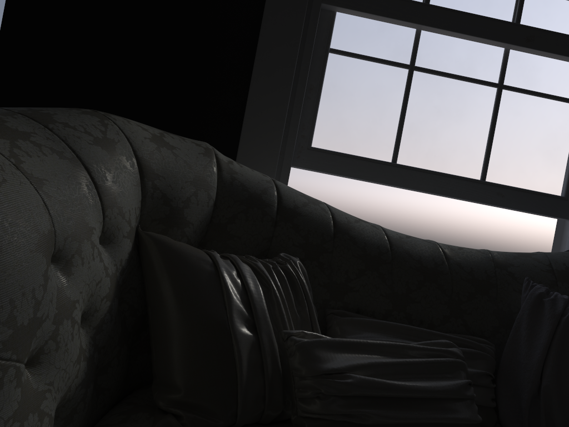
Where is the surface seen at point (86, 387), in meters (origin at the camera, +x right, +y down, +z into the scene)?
(-0.39, 0.32, 0.97)

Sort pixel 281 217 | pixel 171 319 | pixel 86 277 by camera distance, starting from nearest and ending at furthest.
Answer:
1. pixel 86 277
2. pixel 171 319
3. pixel 281 217

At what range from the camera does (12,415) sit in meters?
0.69

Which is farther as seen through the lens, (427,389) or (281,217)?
(281,217)

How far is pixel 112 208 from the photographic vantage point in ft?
3.54

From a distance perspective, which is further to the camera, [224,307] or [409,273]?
[409,273]

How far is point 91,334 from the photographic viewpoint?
3.29ft

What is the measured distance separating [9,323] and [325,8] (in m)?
1.96

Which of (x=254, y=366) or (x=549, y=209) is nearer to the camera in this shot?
(x=254, y=366)

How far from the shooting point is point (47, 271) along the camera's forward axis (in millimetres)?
787

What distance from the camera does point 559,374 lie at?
136cm

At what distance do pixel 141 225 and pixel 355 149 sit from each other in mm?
1259

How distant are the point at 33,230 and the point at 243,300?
1.81 feet

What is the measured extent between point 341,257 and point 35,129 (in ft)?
3.15

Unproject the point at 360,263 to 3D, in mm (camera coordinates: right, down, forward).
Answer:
(246, 129, 1589)

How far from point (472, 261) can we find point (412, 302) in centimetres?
30

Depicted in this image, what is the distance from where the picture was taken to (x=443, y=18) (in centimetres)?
219

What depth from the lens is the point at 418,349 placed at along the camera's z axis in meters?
1.25

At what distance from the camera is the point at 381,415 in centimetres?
104

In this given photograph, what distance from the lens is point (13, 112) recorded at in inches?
39.4

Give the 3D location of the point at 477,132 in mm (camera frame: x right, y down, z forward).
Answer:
(898, -425, 2292)

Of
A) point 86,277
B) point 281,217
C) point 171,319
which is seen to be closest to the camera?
point 86,277

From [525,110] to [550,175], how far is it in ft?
1.08
